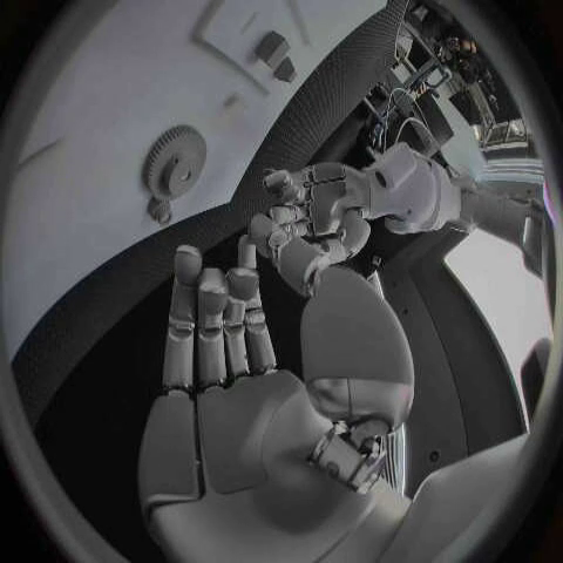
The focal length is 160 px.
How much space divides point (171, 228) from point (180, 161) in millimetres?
109

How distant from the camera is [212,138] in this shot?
0.129 metres

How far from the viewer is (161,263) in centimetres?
21.0

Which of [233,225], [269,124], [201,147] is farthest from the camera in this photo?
[233,225]

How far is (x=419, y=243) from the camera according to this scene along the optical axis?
7.410 ft

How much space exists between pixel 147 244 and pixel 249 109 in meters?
0.175

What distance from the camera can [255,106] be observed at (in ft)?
0.441

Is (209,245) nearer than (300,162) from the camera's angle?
Yes

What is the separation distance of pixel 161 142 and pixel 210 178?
0.324ft

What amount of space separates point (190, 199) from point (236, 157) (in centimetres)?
7.9

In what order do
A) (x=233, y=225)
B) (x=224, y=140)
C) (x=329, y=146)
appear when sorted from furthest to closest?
(x=329, y=146)
(x=233, y=225)
(x=224, y=140)

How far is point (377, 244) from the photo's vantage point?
2783mm

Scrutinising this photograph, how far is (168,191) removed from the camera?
111 millimetres

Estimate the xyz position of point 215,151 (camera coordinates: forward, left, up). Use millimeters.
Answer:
(148, 72, 117)

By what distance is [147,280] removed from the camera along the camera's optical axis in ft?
0.650

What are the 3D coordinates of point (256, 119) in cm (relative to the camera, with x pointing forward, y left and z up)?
(15.6, 2.8, 16.1)

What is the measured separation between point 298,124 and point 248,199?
182 mm

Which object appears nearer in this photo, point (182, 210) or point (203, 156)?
point (203, 156)

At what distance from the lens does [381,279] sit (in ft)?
9.256

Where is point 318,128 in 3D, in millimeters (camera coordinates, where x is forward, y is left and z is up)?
(339, -106, 326)

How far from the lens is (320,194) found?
0.202 m

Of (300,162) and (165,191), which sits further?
(300,162)

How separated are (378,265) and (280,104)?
3.502m
